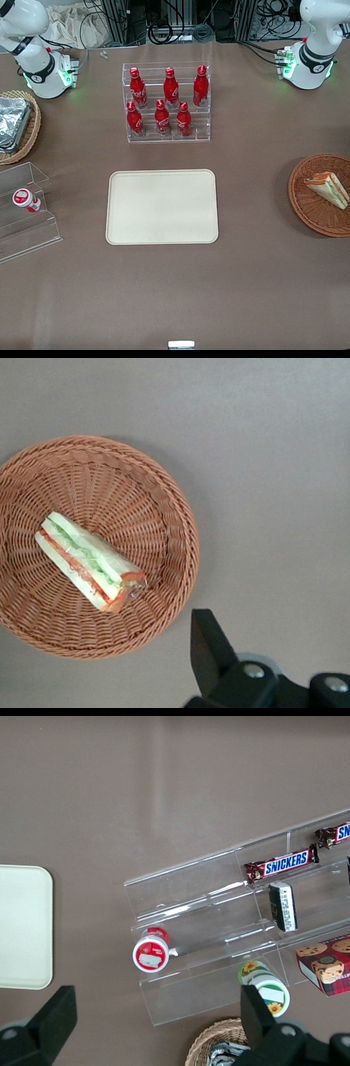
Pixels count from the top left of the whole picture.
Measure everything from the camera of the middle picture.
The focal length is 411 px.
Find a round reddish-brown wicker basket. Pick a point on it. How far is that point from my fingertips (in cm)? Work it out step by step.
Where the fingertips would meet: pixel (96, 611), depth ≈ 16.3 cm
Round reddish-brown wicker basket: pixel (13, 592), depth ≈ 55.6 cm
Ahead = object depth - fingertip depth = 55.6 - 16.3 = 39.3 cm
Right of the fingertips ≈ -14.2 cm
Down from the fingertips ≈ 10.0 cm
Distance = √(ahead² + right² + down²) = √(39.3² + (-14.2)² + 10.0²) = 43.0 cm
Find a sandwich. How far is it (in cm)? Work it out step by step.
Pixel: (90, 562)
Opposite edges: (72, 584), (103, 542)
Size in pixels = √((103 - 72)² + (584 - 542)²) = 52 px
Real size ≈ 6.1 cm
Distance = focal length · real size / size in pixels = 411 · 6.1 / 52 = 48.2 cm
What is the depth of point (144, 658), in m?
0.60
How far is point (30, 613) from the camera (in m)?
0.56
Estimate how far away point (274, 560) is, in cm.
57.1
